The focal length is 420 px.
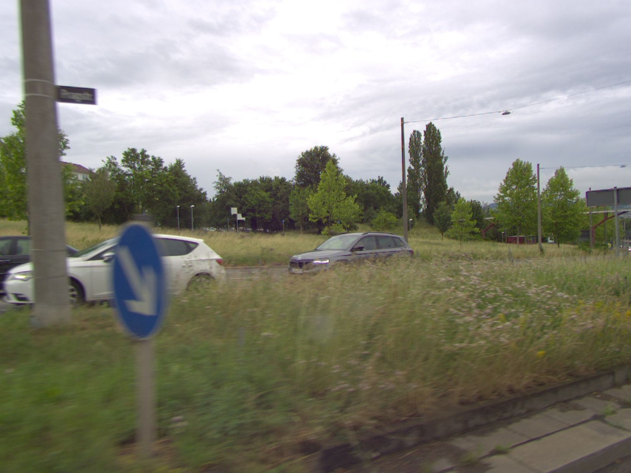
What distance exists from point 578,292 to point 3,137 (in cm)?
2468

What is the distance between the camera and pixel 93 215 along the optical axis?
2191 millimetres

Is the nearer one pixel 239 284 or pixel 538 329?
pixel 538 329

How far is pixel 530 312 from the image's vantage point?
4.73m

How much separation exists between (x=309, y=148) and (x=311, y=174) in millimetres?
4745

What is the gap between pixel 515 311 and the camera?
4.57 metres

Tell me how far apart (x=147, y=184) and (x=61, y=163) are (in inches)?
1510

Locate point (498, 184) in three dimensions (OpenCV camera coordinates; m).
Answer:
(24.66, -6.75, 58.95)

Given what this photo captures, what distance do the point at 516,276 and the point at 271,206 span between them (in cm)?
7054

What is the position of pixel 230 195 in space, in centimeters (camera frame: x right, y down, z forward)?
(-1528, -697, 7355)

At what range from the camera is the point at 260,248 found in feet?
89.9

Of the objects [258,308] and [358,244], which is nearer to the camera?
[258,308]

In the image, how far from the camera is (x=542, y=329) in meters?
4.39

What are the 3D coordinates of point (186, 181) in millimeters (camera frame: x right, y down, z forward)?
(-20365, -8393, 64829)

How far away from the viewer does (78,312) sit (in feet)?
19.2

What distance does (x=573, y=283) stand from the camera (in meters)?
7.01

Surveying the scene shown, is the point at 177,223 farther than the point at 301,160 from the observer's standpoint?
No

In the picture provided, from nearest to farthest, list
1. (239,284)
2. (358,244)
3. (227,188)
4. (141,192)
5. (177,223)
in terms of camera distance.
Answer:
(239,284), (358,244), (141,192), (177,223), (227,188)

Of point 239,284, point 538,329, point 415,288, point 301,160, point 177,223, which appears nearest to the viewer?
point 538,329

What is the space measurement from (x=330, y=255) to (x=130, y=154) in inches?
2205

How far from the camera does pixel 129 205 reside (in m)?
60.4

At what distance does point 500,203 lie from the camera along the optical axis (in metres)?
57.9

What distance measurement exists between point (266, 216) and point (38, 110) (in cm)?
6822
